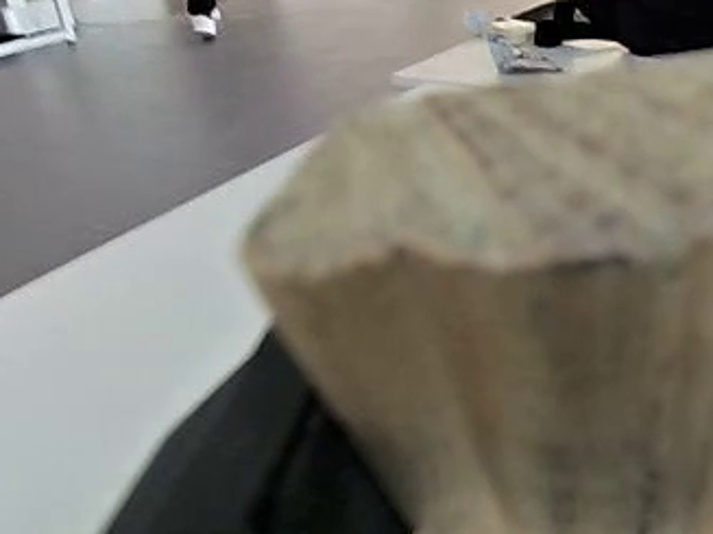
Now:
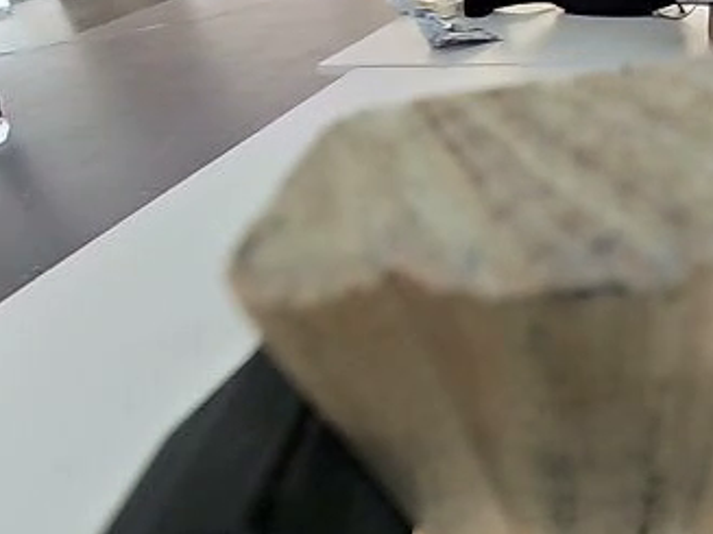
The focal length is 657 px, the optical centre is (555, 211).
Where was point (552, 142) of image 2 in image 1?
moved
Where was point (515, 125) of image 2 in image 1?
moved
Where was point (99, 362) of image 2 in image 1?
[162, 322]
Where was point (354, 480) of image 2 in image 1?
on the gripper
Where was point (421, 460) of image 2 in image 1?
on the gripper
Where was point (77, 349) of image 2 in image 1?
[144, 308]
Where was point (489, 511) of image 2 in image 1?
on the gripper
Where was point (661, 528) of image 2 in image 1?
on the gripper
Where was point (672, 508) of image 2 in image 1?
on the gripper
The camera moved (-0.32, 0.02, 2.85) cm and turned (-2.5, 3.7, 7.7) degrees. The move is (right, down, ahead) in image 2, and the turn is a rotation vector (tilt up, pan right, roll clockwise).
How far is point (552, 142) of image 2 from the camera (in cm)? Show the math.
Match in image 1: it moved, so can't triangulate
Depth by eye ~ 6.3 cm
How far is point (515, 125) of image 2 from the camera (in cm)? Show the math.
Match in image 1: it moved, so can't triangulate
Depth by eye ~ 6.6 cm
